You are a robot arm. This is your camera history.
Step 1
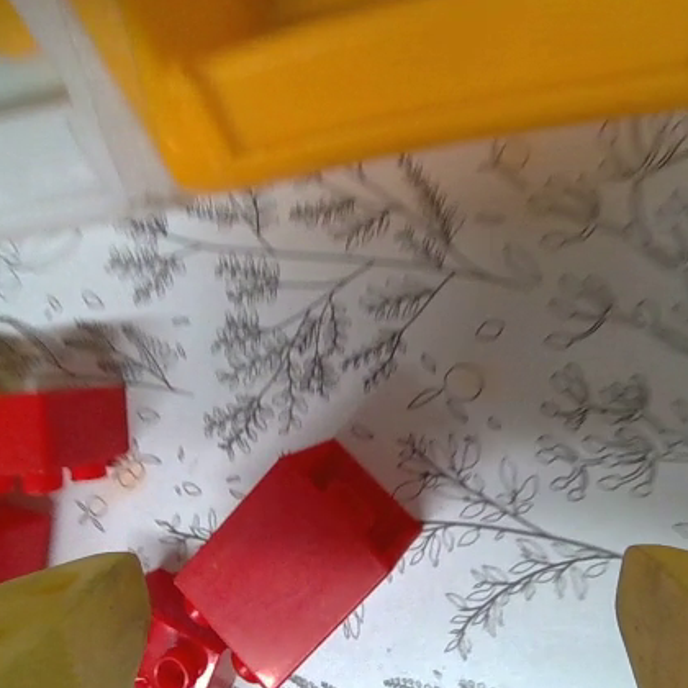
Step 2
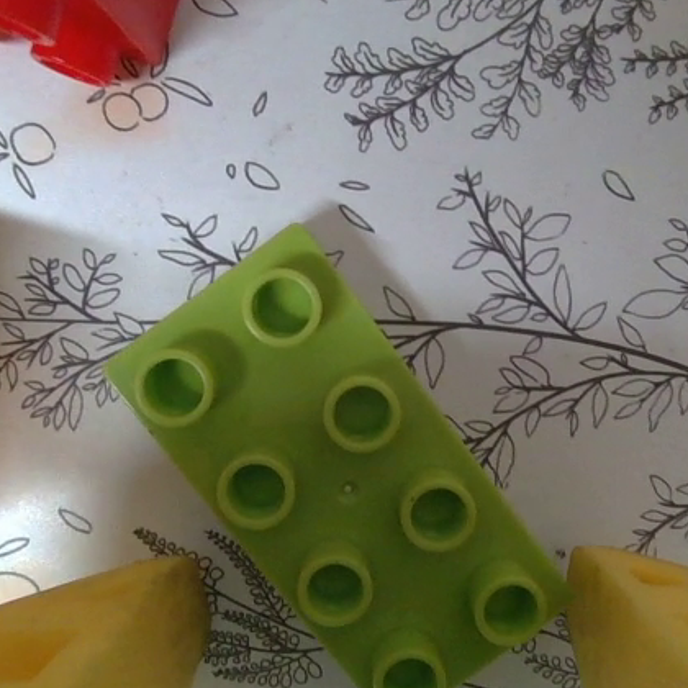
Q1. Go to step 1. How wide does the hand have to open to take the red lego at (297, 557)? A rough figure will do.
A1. about 31 mm

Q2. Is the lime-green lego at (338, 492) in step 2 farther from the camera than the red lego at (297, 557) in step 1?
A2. no

